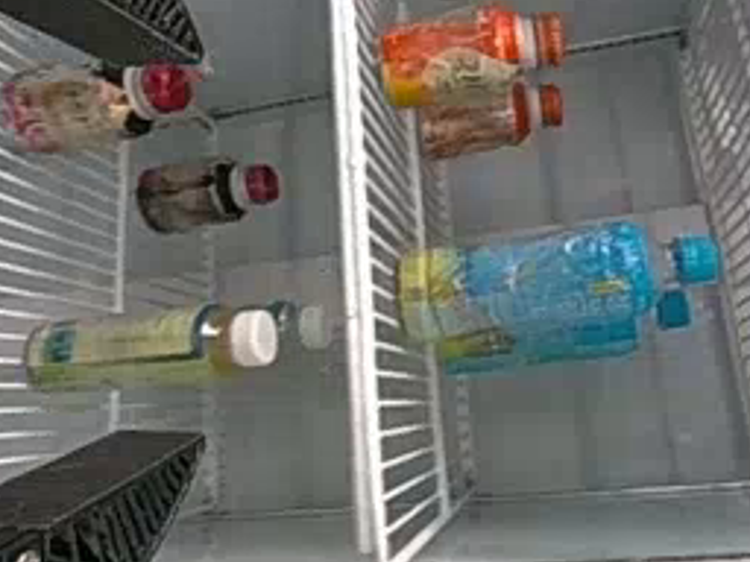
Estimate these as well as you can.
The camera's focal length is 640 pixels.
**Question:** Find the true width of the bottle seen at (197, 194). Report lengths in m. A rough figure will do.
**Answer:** 0.06 m

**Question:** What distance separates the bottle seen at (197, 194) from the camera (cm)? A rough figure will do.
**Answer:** 59 cm

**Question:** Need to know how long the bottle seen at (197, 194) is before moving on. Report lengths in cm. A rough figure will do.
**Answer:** 13 cm

